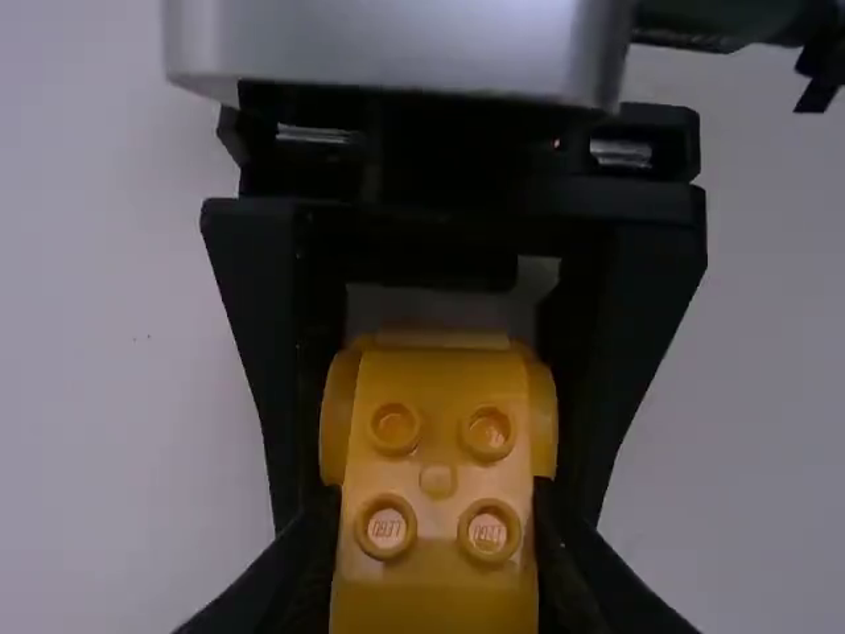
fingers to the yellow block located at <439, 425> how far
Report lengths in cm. 1.7 cm.
